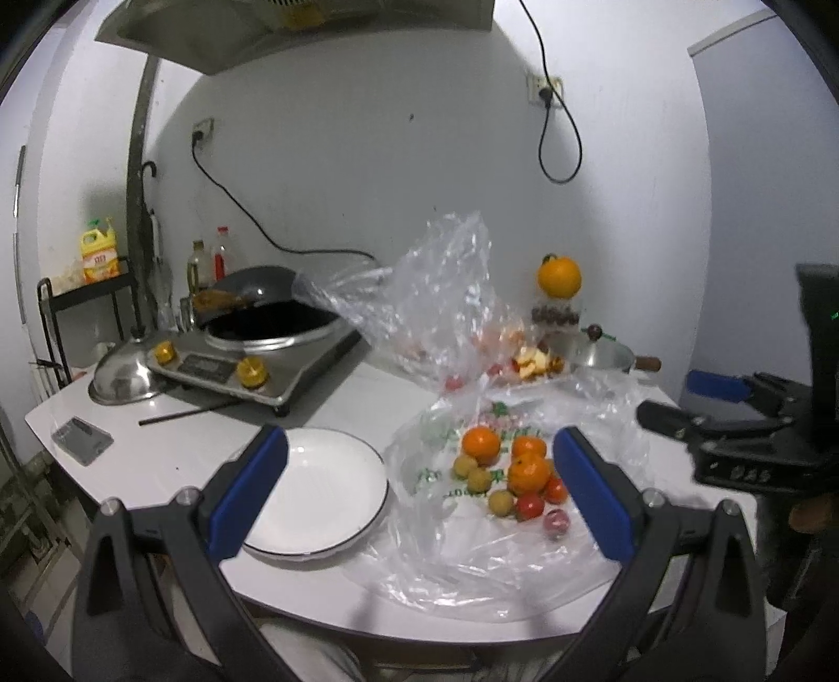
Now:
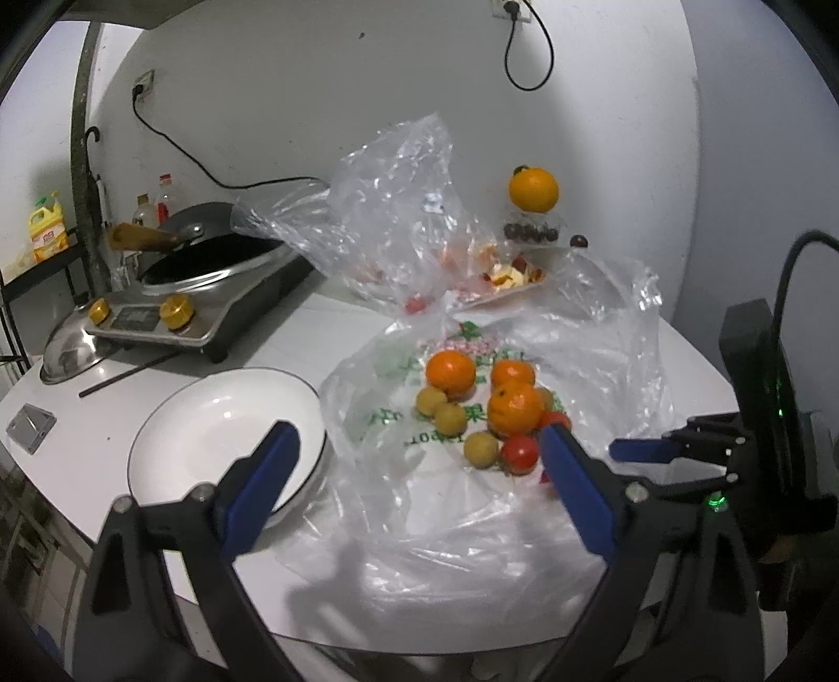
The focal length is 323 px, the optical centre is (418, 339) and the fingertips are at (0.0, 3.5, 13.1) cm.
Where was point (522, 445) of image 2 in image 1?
[532, 501]
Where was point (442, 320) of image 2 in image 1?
[477, 400]
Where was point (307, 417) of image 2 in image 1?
[371, 473]
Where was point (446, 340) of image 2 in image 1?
[479, 416]
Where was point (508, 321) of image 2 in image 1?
[530, 402]
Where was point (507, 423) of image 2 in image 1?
[521, 484]
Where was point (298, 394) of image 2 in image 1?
[364, 455]
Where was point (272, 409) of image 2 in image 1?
[338, 463]
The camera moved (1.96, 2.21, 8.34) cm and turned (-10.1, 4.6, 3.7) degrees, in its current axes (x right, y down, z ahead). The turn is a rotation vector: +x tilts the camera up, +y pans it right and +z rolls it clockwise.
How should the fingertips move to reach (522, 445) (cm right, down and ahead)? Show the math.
Same point in image 1: (532, 501)
Lens distortion: too large to triangulate
Estimated depth ≈ 20.9 cm
Right of the camera ≈ 7.3 cm
Down from the camera ≈ 7.5 cm
From the fingertips = (right, down, depth) - fingertips = (7.3, 7.5, 20.9) - (0.0, 3.5, 13.1) = (7.3, 4.0, 7.8) cm
If I closed now, would that point be between the fingertips? no
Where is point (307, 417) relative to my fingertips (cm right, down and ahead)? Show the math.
Same point in image 1: (371, 473)
Lens distortion: too large to triangulate
Estimated depth ≈ 23.7 cm
Right of the camera ≈ -8.7 cm
Down from the camera ≈ 6.2 cm
From the fingertips = (right, down, depth) - fingertips = (-8.7, 6.2, 23.7) - (0.0, 3.5, 13.1) = (-8.7, 2.7, 10.6) cm
If I closed now, would that point be between the fingertips? no
